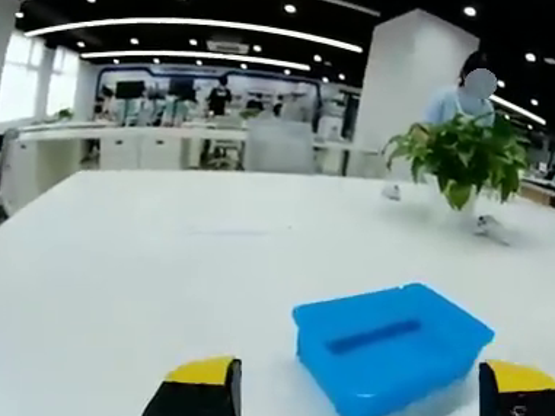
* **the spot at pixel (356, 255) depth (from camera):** 524 mm
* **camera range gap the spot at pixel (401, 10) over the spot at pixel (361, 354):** 2777 mm
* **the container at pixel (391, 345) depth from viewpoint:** 290 mm
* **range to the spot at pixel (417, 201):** 960 mm
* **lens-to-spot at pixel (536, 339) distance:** 266 mm
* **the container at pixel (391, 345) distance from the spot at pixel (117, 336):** 297 mm
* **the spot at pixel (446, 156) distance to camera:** 659 mm
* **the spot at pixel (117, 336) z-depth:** 279 mm
